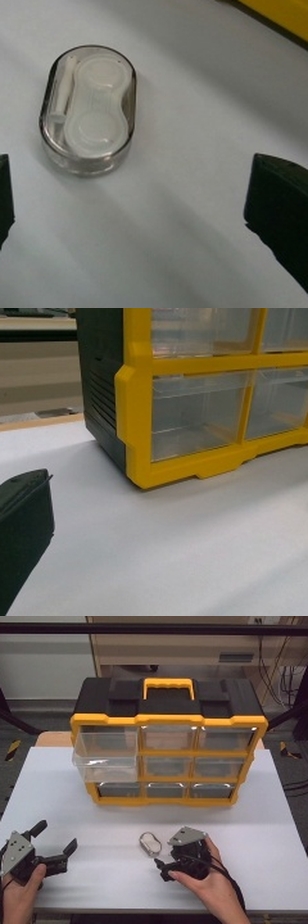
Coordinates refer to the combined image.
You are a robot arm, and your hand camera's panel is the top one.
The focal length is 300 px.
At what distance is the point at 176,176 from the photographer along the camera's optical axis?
13.7 centimetres

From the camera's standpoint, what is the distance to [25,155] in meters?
0.126

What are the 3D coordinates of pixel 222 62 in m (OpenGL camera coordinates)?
(0.037, 0.050, -0.175)

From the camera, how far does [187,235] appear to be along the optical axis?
0.126 meters

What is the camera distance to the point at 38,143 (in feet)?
0.427

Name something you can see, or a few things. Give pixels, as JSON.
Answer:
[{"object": "small clear oval case", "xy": [88, 110]}]

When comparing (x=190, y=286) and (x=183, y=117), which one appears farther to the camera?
(x=183, y=117)

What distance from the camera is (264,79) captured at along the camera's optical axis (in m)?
0.175

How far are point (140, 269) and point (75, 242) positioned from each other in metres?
0.027

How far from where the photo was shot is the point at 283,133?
16.0cm

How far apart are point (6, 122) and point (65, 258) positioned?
6.8 centimetres

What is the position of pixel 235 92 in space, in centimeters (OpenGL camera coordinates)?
(4.1, 3.2, -16.6)

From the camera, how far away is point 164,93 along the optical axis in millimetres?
157

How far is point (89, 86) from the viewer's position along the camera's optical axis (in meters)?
0.129

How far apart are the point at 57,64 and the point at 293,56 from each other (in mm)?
136

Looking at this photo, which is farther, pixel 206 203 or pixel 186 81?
pixel 186 81

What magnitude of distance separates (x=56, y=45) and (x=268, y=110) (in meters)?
0.117
